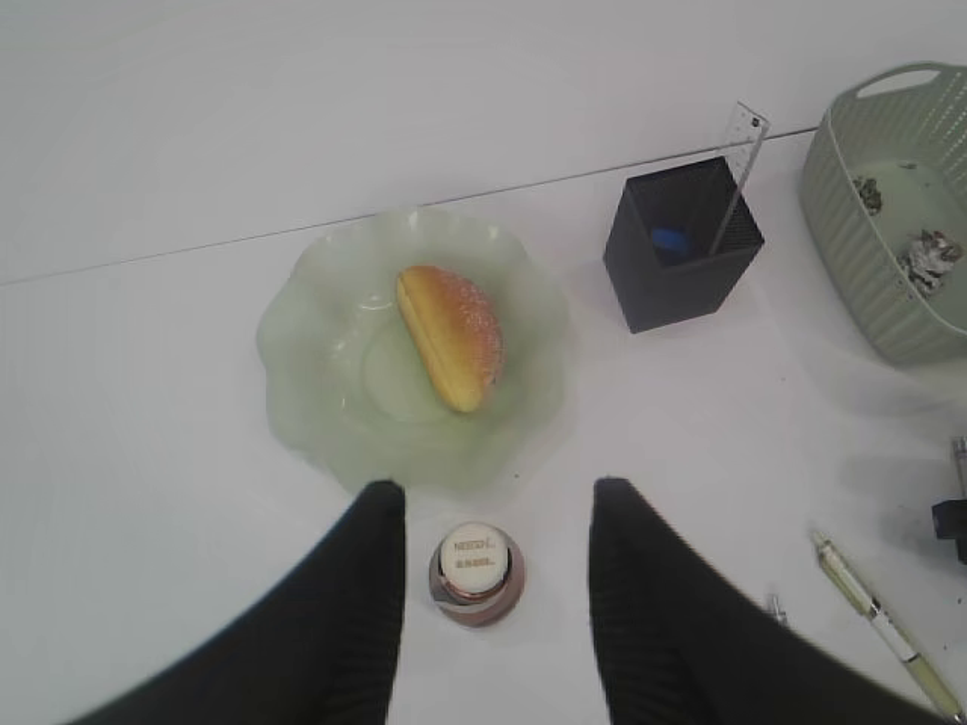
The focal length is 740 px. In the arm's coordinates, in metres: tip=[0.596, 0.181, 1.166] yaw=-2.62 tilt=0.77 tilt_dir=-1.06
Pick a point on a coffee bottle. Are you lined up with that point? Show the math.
Coffee bottle: at (476, 567)
Spot straight below the gripper: (485, 620)
Error right in the picture ≈ -0.005 m
Error up in the picture ≈ 0.020 m
Picture right, in the arm's axes = (cos(yaw), sin(yaw)) = (cos(-2.62), sin(-2.62)) = (-0.867, -0.498)
Picture up, in the arm's axes = (-sin(yaw), cos(yaw)) = (0.498, -0.867)
Move = error right × picture right + error up × picture up = -0.005 × (-0.867, -0.498) + 0.020 × (0.498, -0.867) = (0.014, -0.015) m
Target = tip + move = (0.596, 0.181) + (0.014, -0.015) = (0.610, 0.166) m
Distance to move = √(0.014² + (-0.015)²) = 0.021 m
Lined up (within 0.02 m)? 0.021 ≥ 0.02, so no
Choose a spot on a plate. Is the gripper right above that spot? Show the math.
Plate: at (304, 364)
Spot straight below the gripper: (485, 620)
Error right in the picture ≈ -0.129 m
Error up in the picture ≈ 0.170 m
Picture right, in the arm's axes = (cos(yaw), sin(yaw)) = (cos(-2.62), sin(-2.62)) = (-0.867, -0.498)
Picture up, in the arm's axes = (-sin(yaw), cos(yaw)) = (0.498, -0.867)
Move = error right × picture right + error up × picture up = -0.129 × (-0.867, -0.498) + 0.170 × (0.498, -0.867) = (0.197, -0.083) m
Target = tip + move = (0.596, 0.181) + (0.197, -0.083) = (0.793, 0.098) m
Distance to move = √(0.197² + (-0.083)²) = 0.214 m
Lined up (within 0.02 m)? 0.214 ≥ 0.02, so no
